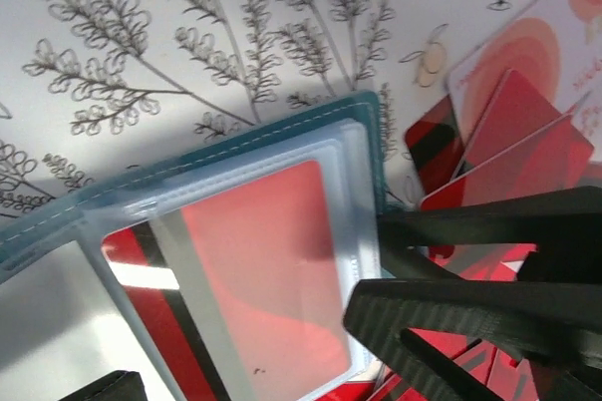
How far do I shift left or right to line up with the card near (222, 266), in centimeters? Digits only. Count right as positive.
-3.4
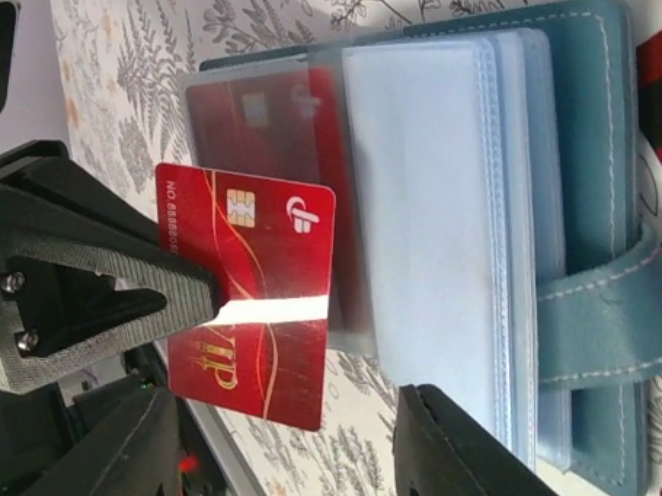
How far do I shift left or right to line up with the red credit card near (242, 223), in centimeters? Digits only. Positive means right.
-1.6
